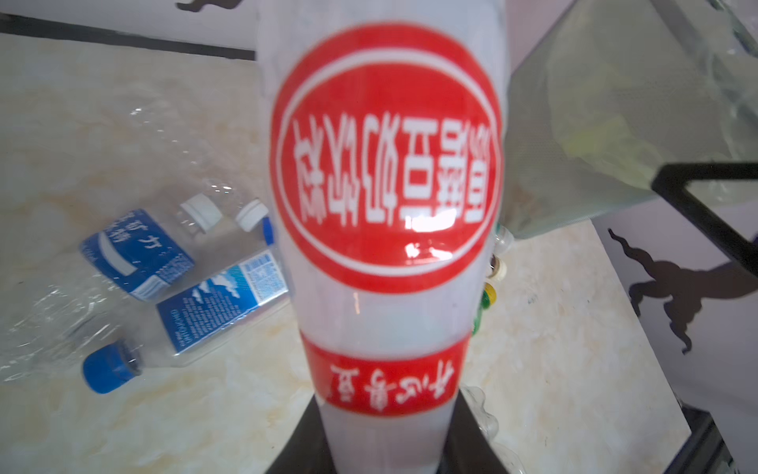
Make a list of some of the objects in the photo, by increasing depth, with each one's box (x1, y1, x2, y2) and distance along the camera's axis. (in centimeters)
clear plastic bottle: [83, 218, 288, 393]; 20.3 cm
clear plastic bottle: [118, 93, 261, 232]; 29.7 cm

